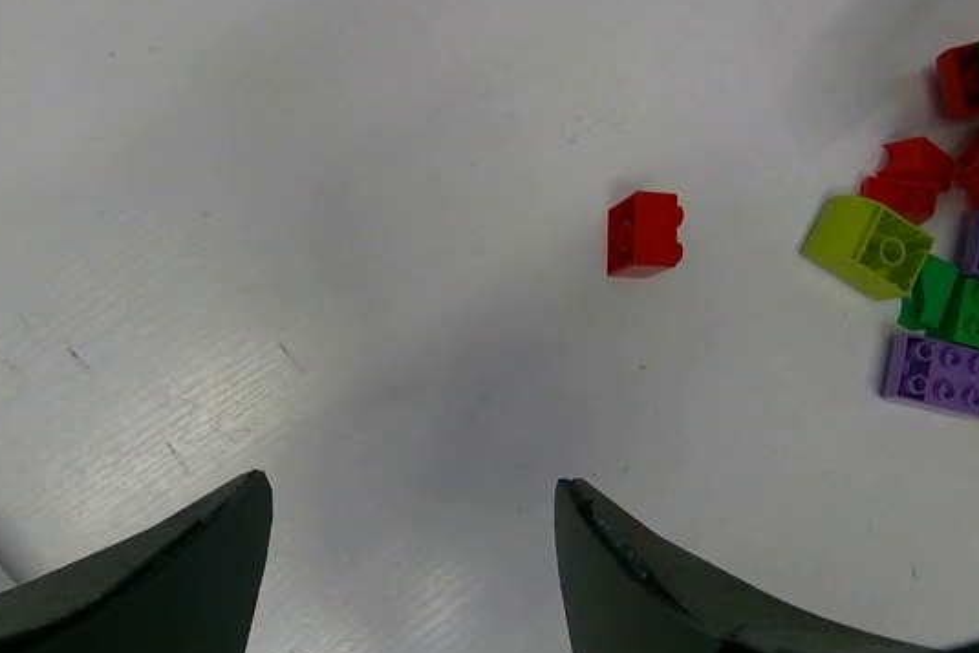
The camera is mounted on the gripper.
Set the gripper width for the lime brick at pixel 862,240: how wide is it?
5.2cm

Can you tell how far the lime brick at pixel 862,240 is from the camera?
32.8cm

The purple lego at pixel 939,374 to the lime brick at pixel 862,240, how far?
7.5cm

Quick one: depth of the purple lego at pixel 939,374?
33.8cm

